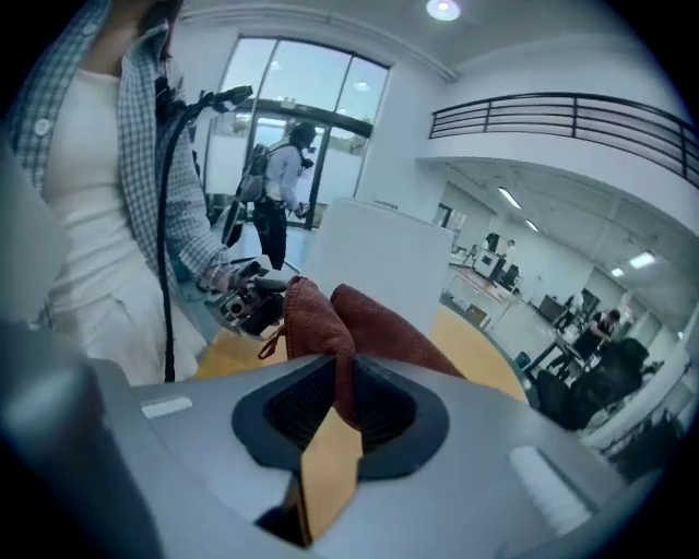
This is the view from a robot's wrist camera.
[request] What's the distance between the point at column 238, row 162 and the point at column 407, row 143? [centimetres] Roughly is fine. Say it as you would aloud.
[reply] Three hundred seventy-seven centimetres.
[request] What's the distance between the point at column 453, row 358 and the point at column 401, row 372? [centimetres] Roughly is fine. Say it as you would aloud.
[reply] Fifty-five centimetres.
[request] What's the distance between the point at column 422, row 181 and the point at column 414, row 181? [centimetres] Roughly is fine. Say it as you would aloud.
[reply] Twenty-three centimetres.
[request] Looking at this photo, what's the depth of the point at column 407, row 143? [centimetres] Roughly is fine. Say it as you would aloud.
[reply] Three hundred four centimetres.
[request] How far back from the lens is the point at column 380, row 144? [centimetres] Roughly is fine. Say it as you would aloud.
[reply] Three hundred one centimetres.
[request] Pick the farther one: the point at column 422, row 181 or the point at column 401, row 372.
[reply] The point at column 422, row 181.
[request] Which one is more in the foreground, the point at column 238, row 162 or the point at column 414, row 181?
[reply] The point at column 238, row 162.
